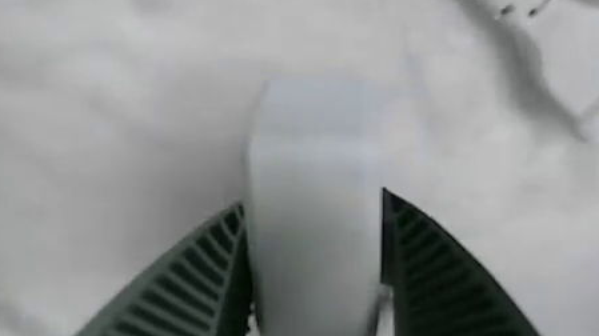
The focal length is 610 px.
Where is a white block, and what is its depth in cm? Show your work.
Pixel: (310, 154)
Edges: (246, 226), (379, 232)
Size in pixels = sqrt((379 - 246)**2 + (232 - 226)**2) = 133 px
Actual size ~ 2.2 cm
Distance = focal length * actual size / size in pixels = 610 * 2.2 / 133 = 10.1 cm
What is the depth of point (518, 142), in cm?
12.0
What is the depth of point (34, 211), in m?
0.129
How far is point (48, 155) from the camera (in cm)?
12.2
